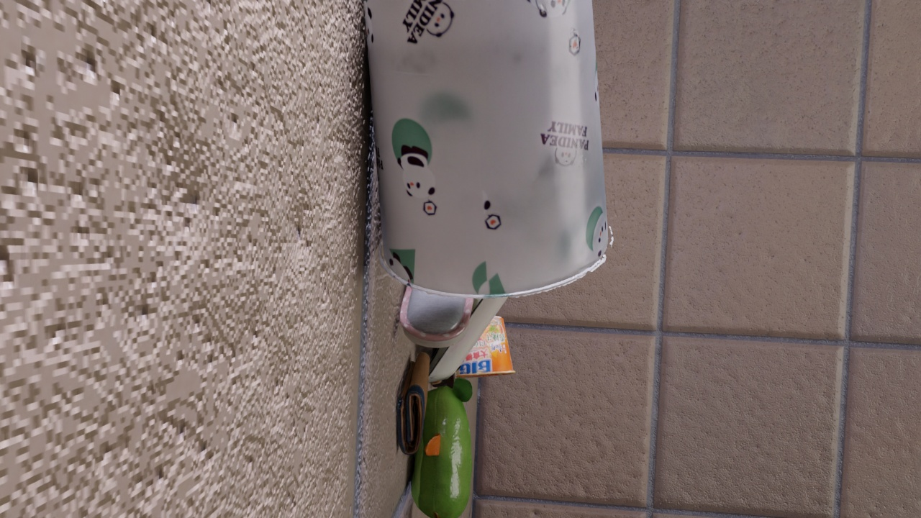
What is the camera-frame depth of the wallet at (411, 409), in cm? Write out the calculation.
Opposite edges: (421, 351), (408, 455)
True size parallel to the image plane: about 13.7 cm
Apparent size = sqrt((421 - 408)^2 + (455 - 351)^2) = 105 px
Focal length: about 660 px
Depth = focal length * true size / apparent size = 660 * 13.7 / 105 = 86.1 cm
